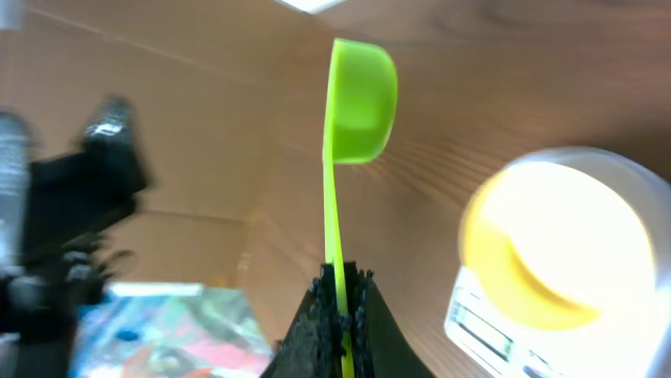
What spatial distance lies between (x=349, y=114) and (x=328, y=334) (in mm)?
85

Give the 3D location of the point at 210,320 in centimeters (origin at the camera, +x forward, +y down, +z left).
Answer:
(102.9, 40.5, 37.1)

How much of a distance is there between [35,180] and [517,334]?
40.7 cm

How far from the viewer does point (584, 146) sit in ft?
0.976

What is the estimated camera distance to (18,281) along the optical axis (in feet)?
0.863

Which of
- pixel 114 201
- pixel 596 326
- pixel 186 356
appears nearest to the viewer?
pixel 596 326

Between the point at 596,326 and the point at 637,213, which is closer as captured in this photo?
the point at 596,326

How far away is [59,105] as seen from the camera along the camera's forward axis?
723 millimetres

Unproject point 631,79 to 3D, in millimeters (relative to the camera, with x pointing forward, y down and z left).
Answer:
(277, -89, -246)

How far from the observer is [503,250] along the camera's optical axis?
0.293 m

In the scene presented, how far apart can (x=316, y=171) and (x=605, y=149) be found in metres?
0.503

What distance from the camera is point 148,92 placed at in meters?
0.792

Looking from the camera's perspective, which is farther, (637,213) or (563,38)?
(563,38)

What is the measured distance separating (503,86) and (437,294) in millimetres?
250

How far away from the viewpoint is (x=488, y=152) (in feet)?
1.242

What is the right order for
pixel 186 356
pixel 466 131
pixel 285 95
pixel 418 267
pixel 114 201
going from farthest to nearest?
pixel 186 356 → pixel 285 95 → pixel 418 267 → pixel 466 131 → pixel 114 201

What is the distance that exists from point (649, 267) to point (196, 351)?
1.125 m

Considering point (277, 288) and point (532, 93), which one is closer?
point (532, 93)

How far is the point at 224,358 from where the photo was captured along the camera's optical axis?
108.3cm

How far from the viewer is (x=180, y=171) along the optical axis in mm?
875

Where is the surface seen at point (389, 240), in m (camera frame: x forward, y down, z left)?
(0.493, 0.078, -0.083)

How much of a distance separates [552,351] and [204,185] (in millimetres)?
834

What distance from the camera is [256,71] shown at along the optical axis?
2.932ft
